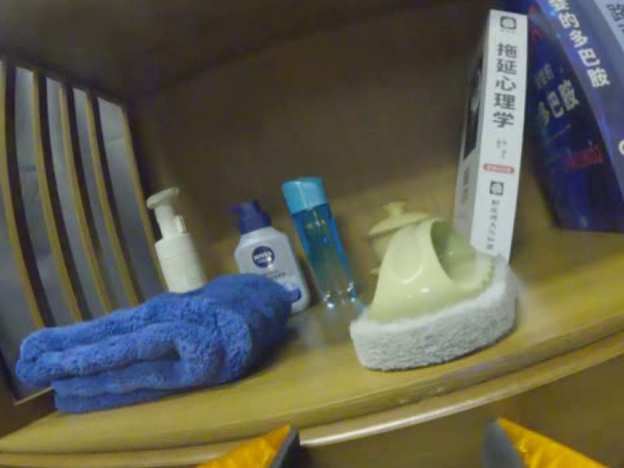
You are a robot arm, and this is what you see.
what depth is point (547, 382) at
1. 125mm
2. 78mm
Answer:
1
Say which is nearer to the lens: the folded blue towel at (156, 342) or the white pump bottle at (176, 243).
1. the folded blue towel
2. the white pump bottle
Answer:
1
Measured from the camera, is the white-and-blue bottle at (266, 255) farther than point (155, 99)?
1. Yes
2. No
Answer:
2
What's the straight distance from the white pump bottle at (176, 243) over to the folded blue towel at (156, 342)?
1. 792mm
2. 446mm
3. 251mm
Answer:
3
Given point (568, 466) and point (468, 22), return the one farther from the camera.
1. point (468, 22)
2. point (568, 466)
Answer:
1
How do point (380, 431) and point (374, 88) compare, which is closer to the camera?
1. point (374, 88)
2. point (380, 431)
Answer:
2
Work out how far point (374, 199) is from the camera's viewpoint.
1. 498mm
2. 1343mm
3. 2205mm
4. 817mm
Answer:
1
